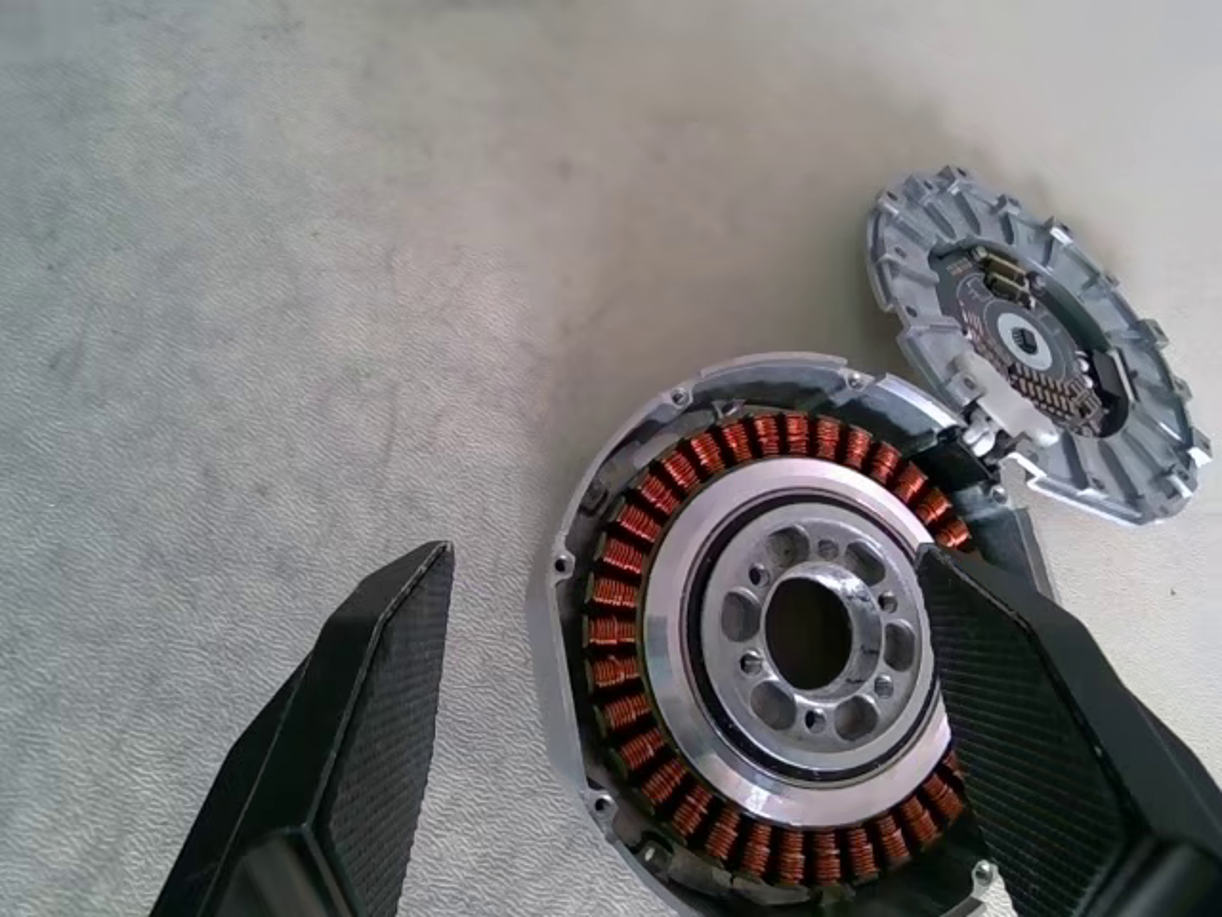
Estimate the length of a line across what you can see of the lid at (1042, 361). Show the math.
Real span ≈ 9.2 cm
Endpoints: (885, 190), (1177, 509)
Span in pixels = √((1177 − 885)² + (509 − 190)²) = 432 px
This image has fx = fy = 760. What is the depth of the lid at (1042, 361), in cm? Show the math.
Distance from the camera = focal length × real span ÷ span in pixels = 760 × 9.2 ÷ 432 = 16.2 cm
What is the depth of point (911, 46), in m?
0.208
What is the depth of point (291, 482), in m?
0.127
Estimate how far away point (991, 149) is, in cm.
20.7
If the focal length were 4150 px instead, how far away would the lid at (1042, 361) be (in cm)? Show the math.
Distance from the camera = focal length × real span ÷ span in pixels = 4150 × 9.2 ÷ 432 = 88.4 cm
